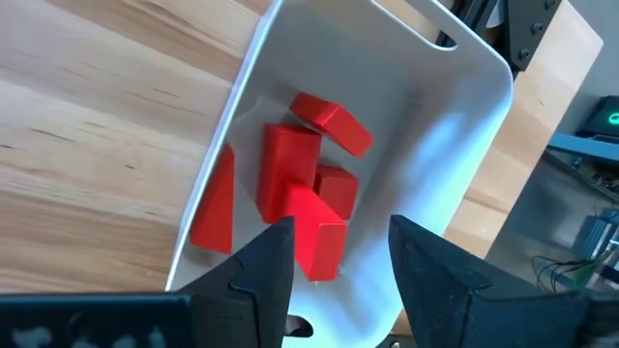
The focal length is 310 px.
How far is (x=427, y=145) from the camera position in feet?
0.731

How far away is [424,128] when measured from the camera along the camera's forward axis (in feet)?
0.757

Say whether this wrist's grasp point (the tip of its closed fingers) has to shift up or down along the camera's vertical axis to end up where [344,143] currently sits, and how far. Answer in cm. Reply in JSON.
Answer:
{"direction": "up", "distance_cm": 3.5}

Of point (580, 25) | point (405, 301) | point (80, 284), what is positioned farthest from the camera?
point (580, 25)

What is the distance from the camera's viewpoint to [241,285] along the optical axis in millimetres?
61

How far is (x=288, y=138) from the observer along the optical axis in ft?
0.627

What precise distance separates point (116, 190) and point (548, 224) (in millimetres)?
2030

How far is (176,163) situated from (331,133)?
0.105 metres

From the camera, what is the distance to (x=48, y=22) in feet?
0.514

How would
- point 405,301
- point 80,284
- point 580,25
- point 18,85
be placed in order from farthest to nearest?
1. point 580,25
2. point 80,284
3. point 18,85
4. point 405,301

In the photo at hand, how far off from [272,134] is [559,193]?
192.5 cm

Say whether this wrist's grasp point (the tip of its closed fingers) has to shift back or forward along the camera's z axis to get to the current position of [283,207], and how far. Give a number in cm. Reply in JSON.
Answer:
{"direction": "forward", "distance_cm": 8.2}

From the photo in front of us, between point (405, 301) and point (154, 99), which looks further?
point (154, 99)

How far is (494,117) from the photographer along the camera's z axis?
0.611 feet

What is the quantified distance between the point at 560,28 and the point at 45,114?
40.8 centimetres

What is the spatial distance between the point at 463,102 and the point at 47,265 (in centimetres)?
28.2

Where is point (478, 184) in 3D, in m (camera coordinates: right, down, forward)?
(0.163, 0.010, 0.314)

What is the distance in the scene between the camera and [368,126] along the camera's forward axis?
24.3cm

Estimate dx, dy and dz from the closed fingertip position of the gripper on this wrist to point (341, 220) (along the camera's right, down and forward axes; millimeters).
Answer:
(2, 4, 42)

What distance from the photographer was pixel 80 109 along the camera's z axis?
0.567 ft

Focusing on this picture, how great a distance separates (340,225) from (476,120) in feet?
0.379

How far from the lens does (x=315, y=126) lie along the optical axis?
0.590ft

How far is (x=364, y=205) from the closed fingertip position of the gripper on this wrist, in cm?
15.3

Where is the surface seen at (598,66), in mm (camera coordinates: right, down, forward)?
(1484, -571, 1637)

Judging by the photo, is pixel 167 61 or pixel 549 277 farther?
pixel 549 277

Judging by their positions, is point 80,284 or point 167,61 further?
point 80,284

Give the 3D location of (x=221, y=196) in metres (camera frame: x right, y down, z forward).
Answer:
(-0.055, 0.013, 0.183)
